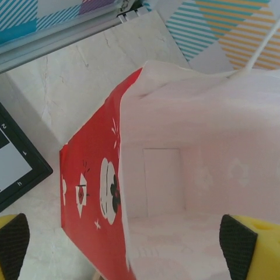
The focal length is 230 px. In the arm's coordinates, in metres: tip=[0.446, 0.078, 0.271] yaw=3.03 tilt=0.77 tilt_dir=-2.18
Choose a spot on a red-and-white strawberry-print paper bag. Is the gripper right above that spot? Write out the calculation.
Red-and-white strawberry-print paper bag: at (172, 176)
Where the gripper would land: (48, 200)
Offset right in the picture ≈ 0.204 m
Offset up in the picture ≈ 0.037 m
Picture right, in the arm's axes = (cos(yaw), sin(yaw)) = (cos(3.03), sin(3.03)) = (-0.994, 0.111)
Picture up, in the arm's axes = (-sin(yaw), cos(yaw)) = (-0.111, -0.994)
Move = offset right * picture right + offset up * picture up = 0.204 * (-0.994, 0.111) + 0.037 * (-0.111, -0.994) = (-0.207, -0.014) m
Target = tip + move = (0.446, 0.078) + (-0.207, -0.014) = (0.239, 0.064) m
Length of the move = sqrt((-0.207)^2 + (-0.014)^2) = 0.207 m
Lined up (within 0.02 m)? 0.207 >= 0.02, so no
